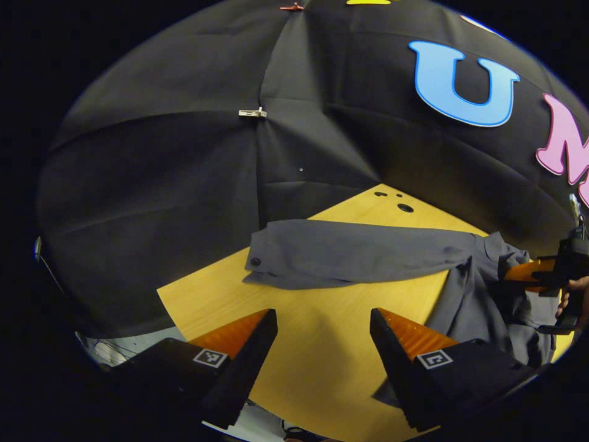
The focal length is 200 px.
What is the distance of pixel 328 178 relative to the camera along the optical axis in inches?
28.26

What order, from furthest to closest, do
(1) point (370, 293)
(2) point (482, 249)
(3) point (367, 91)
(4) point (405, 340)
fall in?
(3) point (367, 91)
(2) point (482, 249)
(1) point (370, 293)
(4) point (405, 340)

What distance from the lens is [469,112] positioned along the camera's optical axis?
0.275 metres

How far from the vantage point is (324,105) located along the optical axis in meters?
0.593

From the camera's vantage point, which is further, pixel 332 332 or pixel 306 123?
pixel 306 123

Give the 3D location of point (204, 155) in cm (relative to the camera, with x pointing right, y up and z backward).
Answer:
(-29.0, 23.0, -54.4)

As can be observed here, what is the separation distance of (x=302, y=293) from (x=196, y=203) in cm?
51.7

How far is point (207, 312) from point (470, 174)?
696mm

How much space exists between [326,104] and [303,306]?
2.326ft

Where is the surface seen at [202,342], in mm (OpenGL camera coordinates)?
(-59, -80, -86)

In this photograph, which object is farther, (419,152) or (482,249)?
(419,152)

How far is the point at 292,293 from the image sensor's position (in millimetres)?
248

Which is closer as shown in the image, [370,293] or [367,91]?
[370,293]

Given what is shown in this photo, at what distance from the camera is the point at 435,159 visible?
45.3 centimetres

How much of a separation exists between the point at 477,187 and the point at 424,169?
0.189 meters

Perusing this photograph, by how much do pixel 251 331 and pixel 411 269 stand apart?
294mm

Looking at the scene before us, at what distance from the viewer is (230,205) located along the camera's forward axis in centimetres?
67.8

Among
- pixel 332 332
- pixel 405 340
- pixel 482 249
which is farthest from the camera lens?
pixel 482 249

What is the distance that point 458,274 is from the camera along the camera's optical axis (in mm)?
268

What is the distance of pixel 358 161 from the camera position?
0.673 m

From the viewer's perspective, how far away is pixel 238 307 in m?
0.219

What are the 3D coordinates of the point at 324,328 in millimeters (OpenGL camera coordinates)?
(31, -146, -202)

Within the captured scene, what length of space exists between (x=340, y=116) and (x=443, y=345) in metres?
0.759
